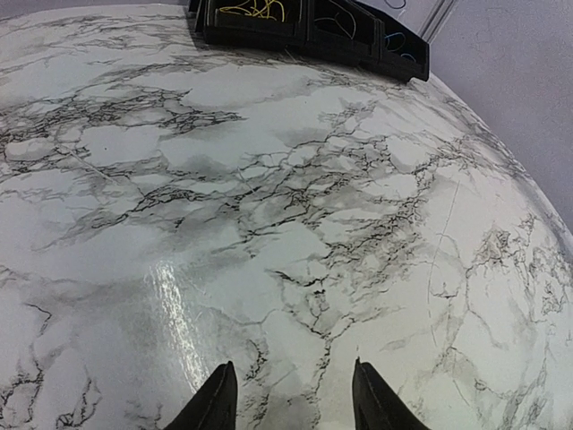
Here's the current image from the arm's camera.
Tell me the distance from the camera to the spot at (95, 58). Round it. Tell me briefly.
Estimated at 22 centimetres.
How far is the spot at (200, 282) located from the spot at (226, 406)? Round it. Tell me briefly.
Around 7 centimetres.
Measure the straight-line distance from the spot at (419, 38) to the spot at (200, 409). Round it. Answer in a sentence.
I get 55 centimetres.
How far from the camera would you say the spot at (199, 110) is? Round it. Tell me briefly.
Close to 22 centimetres.
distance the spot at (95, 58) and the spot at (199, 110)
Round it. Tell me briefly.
14 centimetres or so.
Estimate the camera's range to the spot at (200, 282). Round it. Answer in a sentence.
It's 14 centimetres away.
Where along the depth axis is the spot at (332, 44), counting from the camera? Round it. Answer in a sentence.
It's roughly 33 centimetres from the lens.
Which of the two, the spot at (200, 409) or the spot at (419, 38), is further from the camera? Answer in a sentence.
The spot at (419, 38) is further away.
